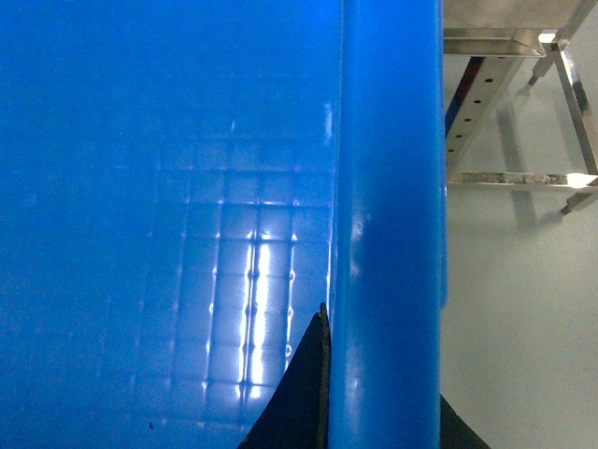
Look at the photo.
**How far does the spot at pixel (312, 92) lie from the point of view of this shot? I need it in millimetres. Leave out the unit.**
230

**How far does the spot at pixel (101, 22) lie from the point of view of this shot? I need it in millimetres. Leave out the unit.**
251

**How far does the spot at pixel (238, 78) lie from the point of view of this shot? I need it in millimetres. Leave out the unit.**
235

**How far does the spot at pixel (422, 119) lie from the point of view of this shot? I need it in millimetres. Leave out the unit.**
66

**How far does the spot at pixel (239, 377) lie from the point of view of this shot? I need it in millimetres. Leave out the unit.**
205

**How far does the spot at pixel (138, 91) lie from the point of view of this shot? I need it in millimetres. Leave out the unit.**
240

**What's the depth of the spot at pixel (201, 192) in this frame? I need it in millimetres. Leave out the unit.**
224

